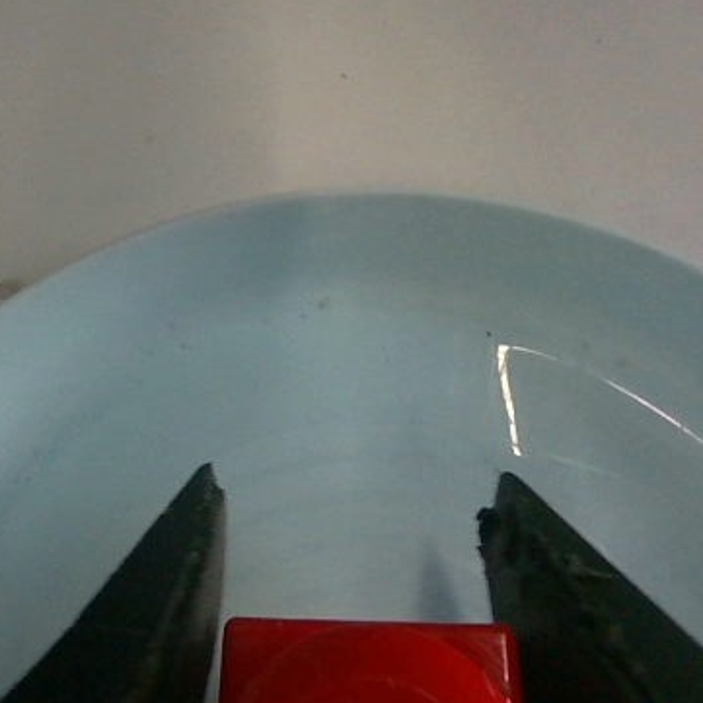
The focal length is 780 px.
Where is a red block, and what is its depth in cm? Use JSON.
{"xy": [316, 694], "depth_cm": 6.5}
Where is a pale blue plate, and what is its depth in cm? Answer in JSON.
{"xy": [365, 353], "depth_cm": 13.6}
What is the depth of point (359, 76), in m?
0.176
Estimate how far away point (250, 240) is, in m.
0.137
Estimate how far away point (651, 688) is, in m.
0.065
